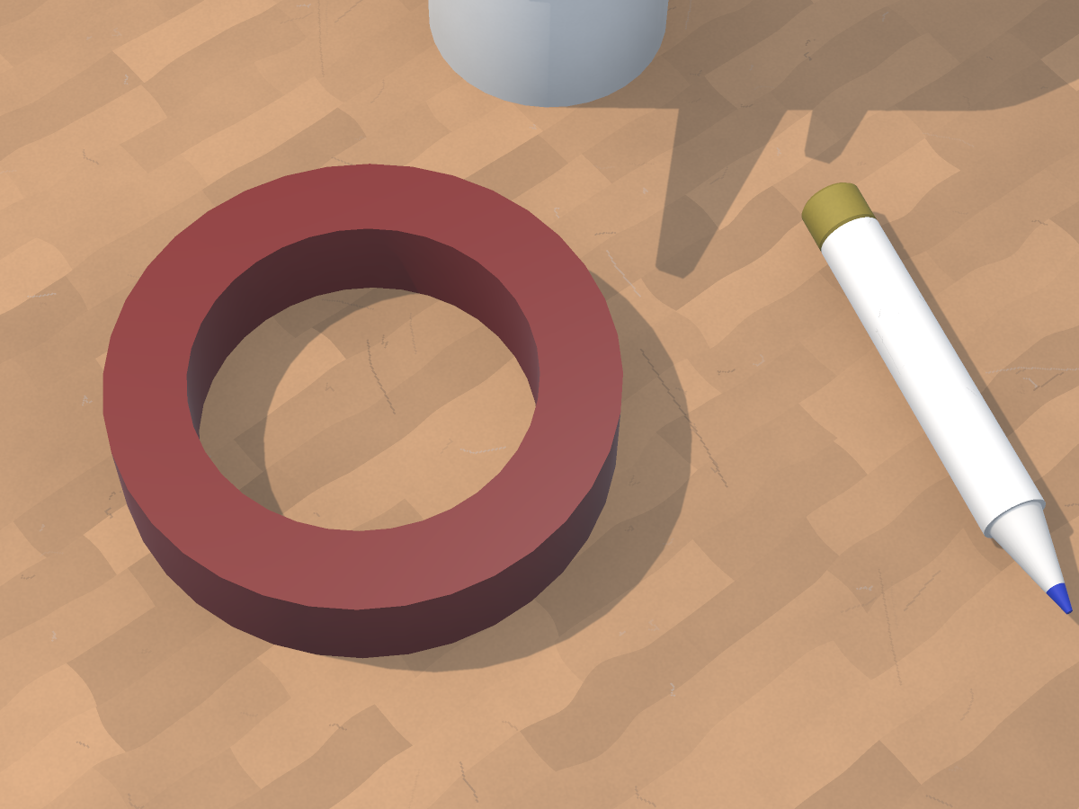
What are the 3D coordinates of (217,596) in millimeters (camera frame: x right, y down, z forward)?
(-67, 40, 475)

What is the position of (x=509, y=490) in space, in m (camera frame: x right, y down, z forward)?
(-0.006, 0.018, 0.475)

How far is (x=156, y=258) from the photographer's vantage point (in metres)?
0.50

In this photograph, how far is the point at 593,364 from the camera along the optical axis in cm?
49.1

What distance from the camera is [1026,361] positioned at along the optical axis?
52.1 centimetres

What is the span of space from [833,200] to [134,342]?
0.16 meters

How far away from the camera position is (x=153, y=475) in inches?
18.71

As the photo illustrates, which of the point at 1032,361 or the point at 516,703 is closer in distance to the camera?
the point at 516,703

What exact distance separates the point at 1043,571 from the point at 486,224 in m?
0.14

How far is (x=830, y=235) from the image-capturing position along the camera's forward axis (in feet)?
1.72

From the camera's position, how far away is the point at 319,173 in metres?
0.52

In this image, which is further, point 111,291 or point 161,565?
point 111,291

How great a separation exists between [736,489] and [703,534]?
0.045 ft

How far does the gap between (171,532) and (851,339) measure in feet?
0.54

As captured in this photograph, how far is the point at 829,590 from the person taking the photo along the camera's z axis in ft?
1.61

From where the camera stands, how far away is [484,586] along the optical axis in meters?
0.47

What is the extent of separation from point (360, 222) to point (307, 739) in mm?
117

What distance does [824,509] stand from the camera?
501 millimetres

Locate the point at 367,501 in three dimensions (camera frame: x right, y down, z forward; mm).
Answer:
(-38, 21, 500)

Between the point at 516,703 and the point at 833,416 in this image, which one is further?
the point at 833,416

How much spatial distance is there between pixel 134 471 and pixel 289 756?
6.8cm
